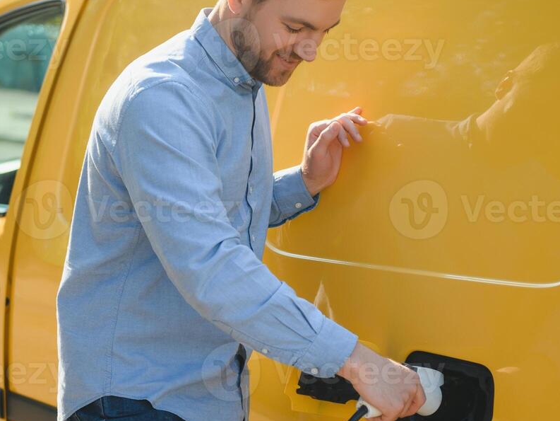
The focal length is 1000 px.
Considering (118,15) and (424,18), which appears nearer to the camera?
(424,18)

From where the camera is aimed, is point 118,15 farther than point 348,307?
Yes

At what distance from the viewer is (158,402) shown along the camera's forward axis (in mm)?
1897

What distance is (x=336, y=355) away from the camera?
5.66 ft

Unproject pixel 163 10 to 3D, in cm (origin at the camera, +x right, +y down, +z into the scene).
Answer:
(-29, -50, 254)

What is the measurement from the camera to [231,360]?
1.99 m

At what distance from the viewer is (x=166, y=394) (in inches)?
75.0

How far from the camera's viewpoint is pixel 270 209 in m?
2.09

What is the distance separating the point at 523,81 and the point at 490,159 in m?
0.15

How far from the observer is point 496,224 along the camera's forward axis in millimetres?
1824

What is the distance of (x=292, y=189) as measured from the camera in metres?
2.12

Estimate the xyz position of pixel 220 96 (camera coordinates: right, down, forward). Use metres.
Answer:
(-0.11, -0.22, 1.90)

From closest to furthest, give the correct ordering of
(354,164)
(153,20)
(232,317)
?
1. (232,317)
2. (354,164)
3. (153,20)

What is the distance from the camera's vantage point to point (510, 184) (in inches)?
71.5

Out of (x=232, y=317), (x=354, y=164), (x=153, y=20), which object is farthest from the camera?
(x=153, y=20)

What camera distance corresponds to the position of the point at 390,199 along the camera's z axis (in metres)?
1.99

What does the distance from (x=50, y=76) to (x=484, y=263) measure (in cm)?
147

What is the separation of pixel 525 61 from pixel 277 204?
1.96ft

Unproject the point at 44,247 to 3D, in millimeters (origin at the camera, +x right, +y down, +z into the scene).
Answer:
(-615, 96, 2620)

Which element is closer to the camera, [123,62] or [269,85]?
[269,85]

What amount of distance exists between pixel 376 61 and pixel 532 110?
0.39m

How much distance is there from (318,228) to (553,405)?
0.63 m

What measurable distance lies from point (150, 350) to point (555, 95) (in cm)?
89
